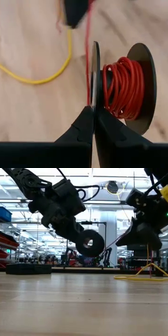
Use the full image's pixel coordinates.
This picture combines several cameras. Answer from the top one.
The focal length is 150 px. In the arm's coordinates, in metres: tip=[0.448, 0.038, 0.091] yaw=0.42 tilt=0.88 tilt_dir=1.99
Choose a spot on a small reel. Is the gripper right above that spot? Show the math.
Small reel: pixel (142, 88)
Going straight down, the gripper lands at: (94, 111)
Gap right in the picture ≈ 0.033 m
Gap up in the picture ≈ 0.014 m
Picture right, in the arm's axes = (cos(yaw), sin(yaw)) = (cos(0.42), sin(0.42)) = (0.913, 0.408)
Picture up, in the arm's axes = (-sin(yaw), cos(yaw)) = (-0.408, 0.913)
Move = gap right · picture right + gap up · picture up = 0.033 · (0.913, 0.408) + 0.014 · (-0.408, 0.913) = (0.024, 0.026) m
Target = tip + move = (0.448, 0.038) + (0.024, 0.026) = (0.472, 0.064) m
Distance to move = √(0.024² + 0.026²) = 0.035 m
Lined up (within 0.02 m)? 0.035 ≥ 0.02, so no
